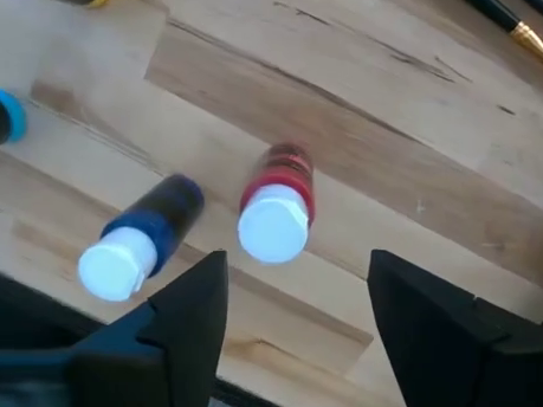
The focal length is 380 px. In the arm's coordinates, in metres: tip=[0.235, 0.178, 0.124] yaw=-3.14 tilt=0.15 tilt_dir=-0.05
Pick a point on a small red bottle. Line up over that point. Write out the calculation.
Small red bottle: pixel (277, 204)
Spot straight below the gripper: (310, 205)
Gap right in the picture: about -0.012 m
Gap up in the picture: about 0.003 m
Picture right, in the arm's axes = (cos(yaw), sin(yaw)) = (cos(-3.14), sin(-3.14)) = (-1.000, -0.002)
Picture up, in the arm's axes = (-sin(yaw), cos(yaw)) = (0.002, -1.000)
Move = gap right * picture right + gap up * picture up = -0.012 * (-1.000, -0.002) + 0.003 * (0.002, -1.000) = (0.012, -0.003) m
Goal = tip + move = (0.235, 0.178) + (0.012, -0.003) = (0.247, 0.175) m
Distance to move = sqrt(0.012^2 + (-0.003)^2) = 0.012 m
Lined up to begin with (within 0.02 m)? 0.012 < 0.02, so yes
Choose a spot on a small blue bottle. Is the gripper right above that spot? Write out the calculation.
Small blue bottle: pixel (143, 234)
Spot straight below the gripper: (310, 205)
Gap right in the picture: about -0.076 m
Gap up in the picture: about -0.021 m
Picture right, in the arm's axes = (cos(yaw), sin(yaw)) = (cos(-3.14), sin(-3.14)) = (-1.000, -0.002)
Picture up, in the arm's axes = (-sin(yaw), cos(yaw)) = (0.002, -1.000)
Move = gap right * picture right + gap up * picture up = -0.076 * (-1.000, -0.002) + (-0.021) * (0.002, -1.000) = (0.076, 0.021) m
Goal = tip + move = (0.235, 0.178) + (0.076, 0.021) = (0.311, 0.199) m
Distance to move = sqrt(0.076^2 + 0.021^2) = 0.079 m
Lined up (within 0.02 m)? 0.079 >= 0.02, so no
